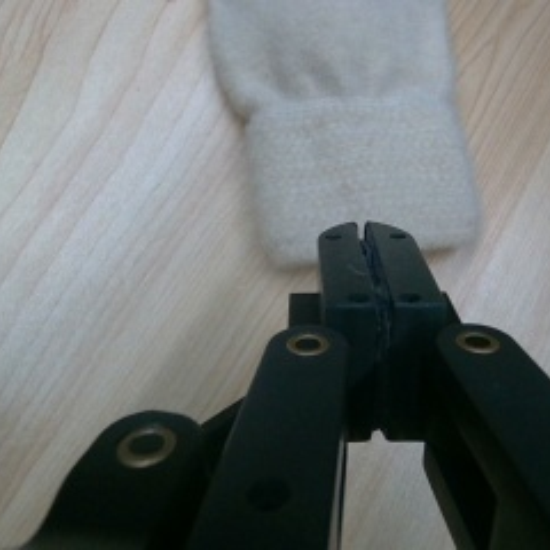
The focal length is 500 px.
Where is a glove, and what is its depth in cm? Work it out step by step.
Pixel: (335, 67)
Opposite edges: (249, 137), (452, 102)
Size in the image = √((452 − 249)² + (137 − 102)²) = 206 px
True size ≈ 7.2 cm
Distance from the camera = focal length × true size ÷ size in the image = 500 × 7.2 ÷ 206 = 17.5 cm
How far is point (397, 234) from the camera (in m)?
0.111
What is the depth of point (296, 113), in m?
0.161
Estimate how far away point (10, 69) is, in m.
0.167
